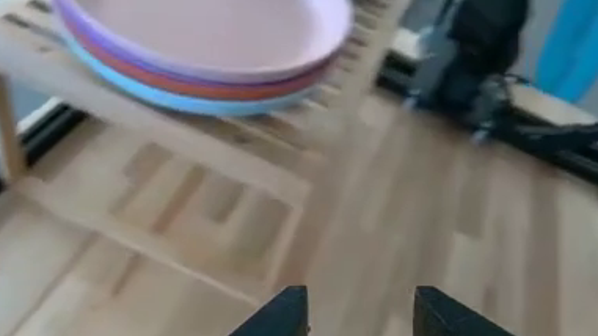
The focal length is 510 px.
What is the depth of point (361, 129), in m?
0.652
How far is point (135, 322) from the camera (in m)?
0.411
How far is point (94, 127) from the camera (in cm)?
52.6
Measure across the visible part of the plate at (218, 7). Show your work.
Physical size ~ 18.7 cm
Edge pixels: (58, 8), (350, 8)
Apparent size = 350 - 58 = 292 px
